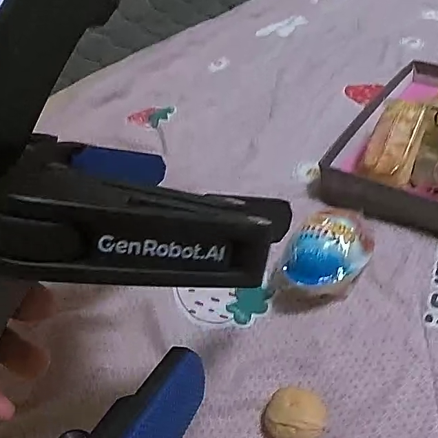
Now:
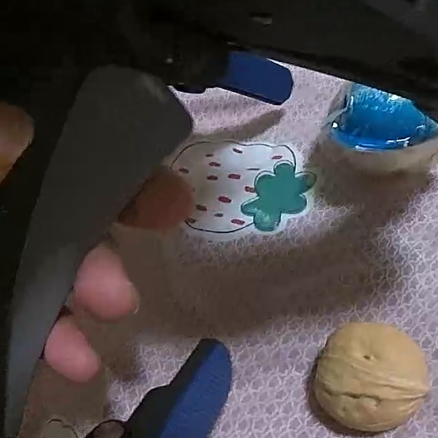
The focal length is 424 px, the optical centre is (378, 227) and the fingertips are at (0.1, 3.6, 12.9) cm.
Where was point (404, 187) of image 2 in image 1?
[330, 301]
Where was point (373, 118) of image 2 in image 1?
[309, 263]
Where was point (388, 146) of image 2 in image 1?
[317, 281]
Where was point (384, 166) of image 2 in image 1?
[315, 291]
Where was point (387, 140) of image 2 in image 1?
[317, 278]
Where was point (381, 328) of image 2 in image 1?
[305, 389]
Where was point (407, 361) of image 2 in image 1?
[313, 409]
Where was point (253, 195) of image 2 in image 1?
[234, 299]
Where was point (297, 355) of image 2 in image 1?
[256, 401]
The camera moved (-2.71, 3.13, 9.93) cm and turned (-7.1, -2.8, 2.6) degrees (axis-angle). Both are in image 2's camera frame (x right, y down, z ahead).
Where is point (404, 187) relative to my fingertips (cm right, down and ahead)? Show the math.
Match in image 1: (330, 301)
Lens distortion: small
With the camera's turn undone = (330, 301) rotated by (7.1, 2.8, -2.6) degrees = (354, 249)
Disparity in y = 249 − 187 = 62 px
Pixels from centre = 249 − 227 = 22 px
Depth = (focal length × move down − pixels from centre × move ahead) / disparity = (424 × 3.13 − 22 × 9.93) / 62 = (1327.12 − 218.46) / 62 = 1108.66 / 62 = 17.9 cm
Right of the camera = (x − centre x) × depth / focal length = (404 − 378) × 17.9 / 424 = 1.1 cm
Down from the camera = (y − centre y) × depth / focal length = (187 − 227) × 17.9 / 424 = -1.7 cm
From the fingertips = (right, down, depth) − fingertips = (1.1, -1.7, 17.9) − (0.1, 3.6, 12.9) = (1.0, -5.3, 5.0) cm
Between the fingers? no
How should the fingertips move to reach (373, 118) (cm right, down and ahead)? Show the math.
Match in image 1: (309, 263)
Lens distortion: small
With the camera's turn undone = (309, 263) rotated by (7.1, 2.8, -2.6) degrees = (331, 213)
Disparity in y = 213 − 118 = 95 px
Pixels from centre = 213 − 227 = -14 px
Depth = (focal length × move down − pixels from centre × move ahead) / disparity = (424 × 3.13 − (-14) × 9.93) / 95 = (1327.12 − (-139.02)) / 95 = 1466.14 / 95 = 15.4 cm
Right of the camera = (x − centre x) × depth / focal length = (373 − 378) × 15.4 / 424 = -0.2 cm
Down from the camera = (y − centre y) × depth / focal length = (118 − 227) × 15.4 / 424 = -4.0 cm
From the fingertips = (right, down, depth) − fingertips = (-0.2, -4.0, 15.4) − (0.1, 3.6, 12.9) = (-0.3, -7.6, 2.5) cm
Between the fingers? no
